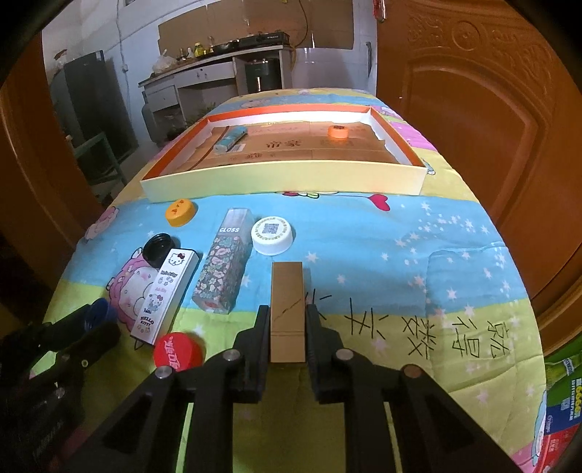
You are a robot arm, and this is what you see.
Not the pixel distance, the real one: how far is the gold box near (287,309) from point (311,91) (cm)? around 69.8 centimetres
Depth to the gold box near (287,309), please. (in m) around 0.112 metres
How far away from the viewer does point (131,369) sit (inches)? around 4.3 inches
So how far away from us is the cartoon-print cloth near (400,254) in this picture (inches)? around 6.0 inches
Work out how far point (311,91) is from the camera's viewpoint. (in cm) around 55.8 centimetres
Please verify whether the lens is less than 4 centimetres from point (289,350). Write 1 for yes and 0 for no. 0
